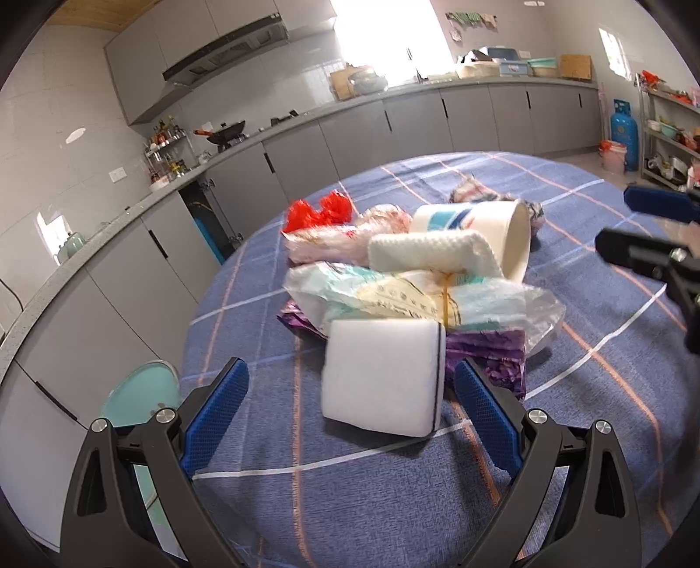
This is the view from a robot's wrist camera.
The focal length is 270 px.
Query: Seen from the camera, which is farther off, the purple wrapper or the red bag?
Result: The red bag.
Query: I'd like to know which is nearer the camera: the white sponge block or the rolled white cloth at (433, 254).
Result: The white sponge block.
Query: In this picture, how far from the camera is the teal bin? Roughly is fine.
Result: 28 cm.
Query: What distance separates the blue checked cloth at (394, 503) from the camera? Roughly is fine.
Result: 9 cm.
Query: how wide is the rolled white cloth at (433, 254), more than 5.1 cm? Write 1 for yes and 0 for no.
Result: 0
